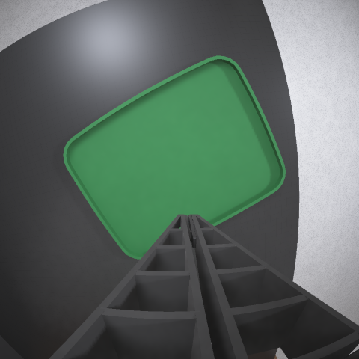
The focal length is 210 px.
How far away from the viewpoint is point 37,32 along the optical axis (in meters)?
0.24

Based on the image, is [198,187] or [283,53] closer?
[198,187]

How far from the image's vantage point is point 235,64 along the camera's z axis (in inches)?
10.69

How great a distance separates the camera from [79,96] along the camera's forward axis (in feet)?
0.93

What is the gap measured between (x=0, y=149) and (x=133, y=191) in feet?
0.91

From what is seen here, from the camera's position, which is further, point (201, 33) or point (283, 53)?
point (283, 53)

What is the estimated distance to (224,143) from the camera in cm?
31.1

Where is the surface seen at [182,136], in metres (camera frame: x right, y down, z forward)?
(0.004, -0.064, 0.305)

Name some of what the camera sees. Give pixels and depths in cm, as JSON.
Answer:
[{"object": "tray", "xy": [177, 155], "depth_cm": 31.2}]

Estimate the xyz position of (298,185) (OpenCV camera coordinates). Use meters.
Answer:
(0.217, 0.010, 0.340)

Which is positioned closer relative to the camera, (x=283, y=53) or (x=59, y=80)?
(x=59, y=80)

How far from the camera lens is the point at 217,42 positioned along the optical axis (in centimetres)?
27.3

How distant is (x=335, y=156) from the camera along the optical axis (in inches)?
50.16

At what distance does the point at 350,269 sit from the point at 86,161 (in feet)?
8.64

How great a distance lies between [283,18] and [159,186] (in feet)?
4.97

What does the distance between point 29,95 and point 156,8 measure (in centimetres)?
25.6

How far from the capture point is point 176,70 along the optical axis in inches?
11.13

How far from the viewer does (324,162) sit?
1280mm
